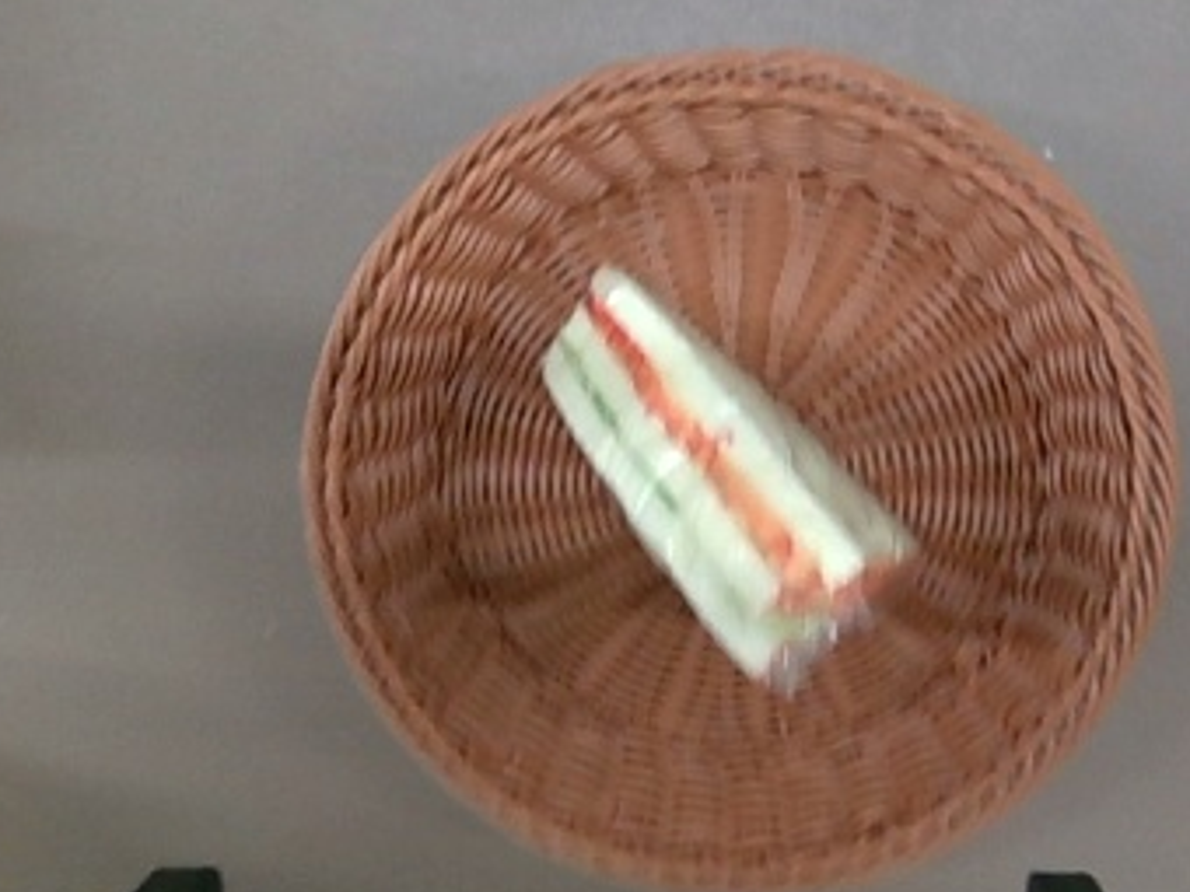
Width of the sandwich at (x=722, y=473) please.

Roughly 5.9cm.

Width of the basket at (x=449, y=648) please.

Roughly 29.0cm.

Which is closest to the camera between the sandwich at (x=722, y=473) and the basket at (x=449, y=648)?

Pretty sure it's the sandwich.

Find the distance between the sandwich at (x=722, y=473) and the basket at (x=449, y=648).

14.8cm

